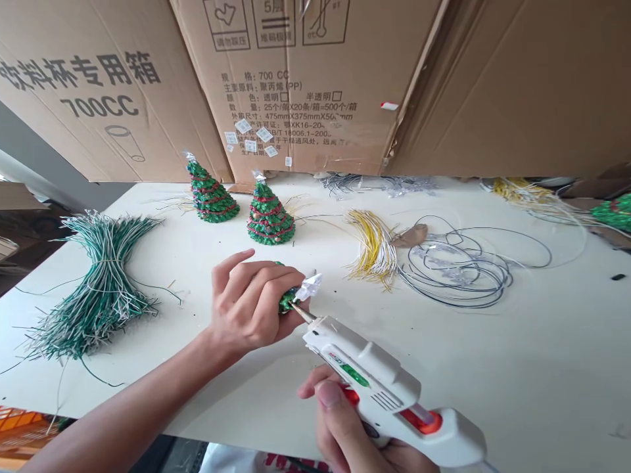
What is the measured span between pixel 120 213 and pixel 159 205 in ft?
0.267

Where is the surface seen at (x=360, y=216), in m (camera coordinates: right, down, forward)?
(0.094, -0.058, 0.459)

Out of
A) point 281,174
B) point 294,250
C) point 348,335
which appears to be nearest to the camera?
point 348,335

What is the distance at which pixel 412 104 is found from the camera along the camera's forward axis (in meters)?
0.366

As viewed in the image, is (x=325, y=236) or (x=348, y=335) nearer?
(x=348, y=335)

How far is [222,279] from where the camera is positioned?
188mm

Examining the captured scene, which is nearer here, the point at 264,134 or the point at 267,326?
the point at 267,326

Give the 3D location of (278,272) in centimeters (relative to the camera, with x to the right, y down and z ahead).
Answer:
(-3.5, 4.4, 18.8)

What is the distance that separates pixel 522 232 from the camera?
46.5 centimetres

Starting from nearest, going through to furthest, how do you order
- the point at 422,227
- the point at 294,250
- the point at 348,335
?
the point at 348,335 → the point at 294,250 → the point at 422,227

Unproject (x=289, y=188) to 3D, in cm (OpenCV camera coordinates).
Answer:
(-7.0, -16.9, 54.0)

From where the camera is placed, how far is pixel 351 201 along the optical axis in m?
0.516

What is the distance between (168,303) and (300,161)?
1.519 ft

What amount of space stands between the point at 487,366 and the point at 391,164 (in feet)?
1.529

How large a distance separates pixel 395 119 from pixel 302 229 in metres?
0.310

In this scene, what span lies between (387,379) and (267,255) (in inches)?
11.74

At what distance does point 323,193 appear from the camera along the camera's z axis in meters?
0.530

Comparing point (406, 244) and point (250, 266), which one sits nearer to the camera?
point (250, 266)

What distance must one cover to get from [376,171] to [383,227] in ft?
0.556

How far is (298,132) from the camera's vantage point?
16.46 inches

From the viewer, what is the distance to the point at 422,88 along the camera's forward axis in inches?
13.82

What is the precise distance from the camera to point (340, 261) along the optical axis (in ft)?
1.281

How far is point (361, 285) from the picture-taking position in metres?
0.361
